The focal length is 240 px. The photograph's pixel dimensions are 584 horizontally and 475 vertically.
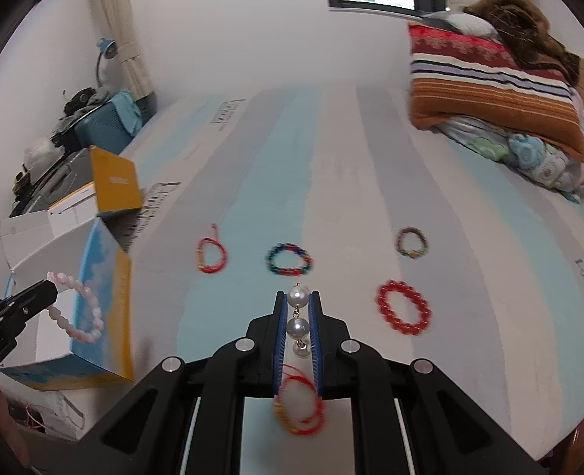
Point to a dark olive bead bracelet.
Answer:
(412, 243)

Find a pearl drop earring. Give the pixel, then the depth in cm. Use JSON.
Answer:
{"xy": [298, 326], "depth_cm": 11.0}

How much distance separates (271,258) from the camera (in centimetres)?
35.3

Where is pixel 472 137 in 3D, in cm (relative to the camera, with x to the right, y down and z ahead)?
(58.4, -33.0, 55.5)

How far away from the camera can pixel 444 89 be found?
509mm

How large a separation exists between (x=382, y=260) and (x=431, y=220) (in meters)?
0.143

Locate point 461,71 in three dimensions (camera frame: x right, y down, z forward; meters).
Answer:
(0.529, -0.536, 0.463)

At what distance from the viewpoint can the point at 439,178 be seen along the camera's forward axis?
0.471 meters

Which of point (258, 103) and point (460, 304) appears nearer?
point (460, 304)

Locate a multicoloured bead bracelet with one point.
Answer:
(290, 260)

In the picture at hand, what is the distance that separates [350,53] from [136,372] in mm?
1256

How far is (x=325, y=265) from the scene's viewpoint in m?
0.335

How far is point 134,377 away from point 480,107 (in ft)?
3.290

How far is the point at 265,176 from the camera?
518 mm

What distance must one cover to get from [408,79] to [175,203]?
1.115m

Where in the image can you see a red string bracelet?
(212, 255)

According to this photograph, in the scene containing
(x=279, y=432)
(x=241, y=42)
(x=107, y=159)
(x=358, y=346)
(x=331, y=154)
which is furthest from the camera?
(x=241, y=42)

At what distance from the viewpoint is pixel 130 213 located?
490 mm

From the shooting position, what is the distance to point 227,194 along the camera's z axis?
0.485 metres

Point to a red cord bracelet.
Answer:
(300, 407)

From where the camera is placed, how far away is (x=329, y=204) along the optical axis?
430 millimetres

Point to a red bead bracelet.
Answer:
(403, 308)

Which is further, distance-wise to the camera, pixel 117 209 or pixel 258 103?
pixel 258 103
